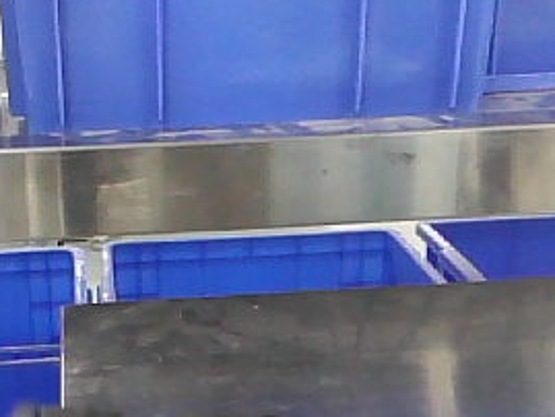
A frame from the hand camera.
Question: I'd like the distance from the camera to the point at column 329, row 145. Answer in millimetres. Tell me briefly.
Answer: Looks like 637 mm.

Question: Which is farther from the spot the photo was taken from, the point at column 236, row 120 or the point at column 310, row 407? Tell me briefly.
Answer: The point at column 236, row 120, by depth.

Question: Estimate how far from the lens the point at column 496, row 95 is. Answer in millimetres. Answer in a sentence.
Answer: The point at column 496, row 95 sits about 808 mm away.

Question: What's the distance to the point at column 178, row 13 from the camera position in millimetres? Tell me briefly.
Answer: 660 mm, roughly.

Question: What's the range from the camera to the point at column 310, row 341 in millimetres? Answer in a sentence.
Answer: Its depth is about 595 mm.

